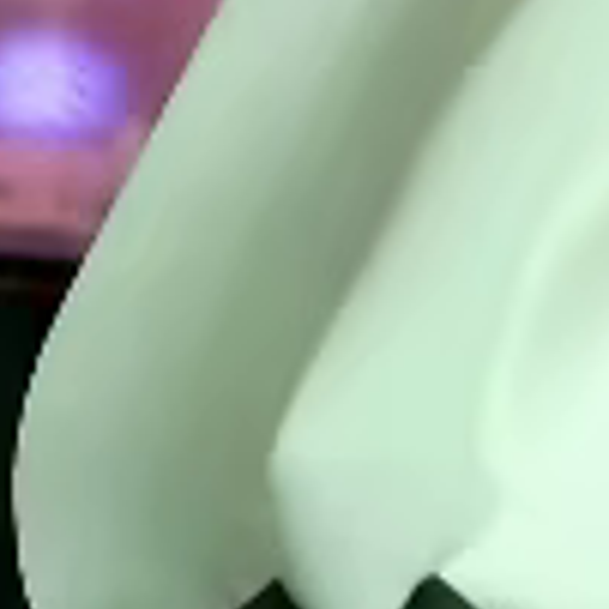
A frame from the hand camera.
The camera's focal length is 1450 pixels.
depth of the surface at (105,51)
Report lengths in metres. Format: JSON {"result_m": 0.300}
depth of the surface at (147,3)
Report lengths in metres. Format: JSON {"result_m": 0.300}
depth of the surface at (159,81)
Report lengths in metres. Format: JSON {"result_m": 0.302}
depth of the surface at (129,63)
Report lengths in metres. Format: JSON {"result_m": 0.301}
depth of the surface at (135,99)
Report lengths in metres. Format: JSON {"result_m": 0.302}
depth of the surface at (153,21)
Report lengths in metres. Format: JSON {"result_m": 0.300}
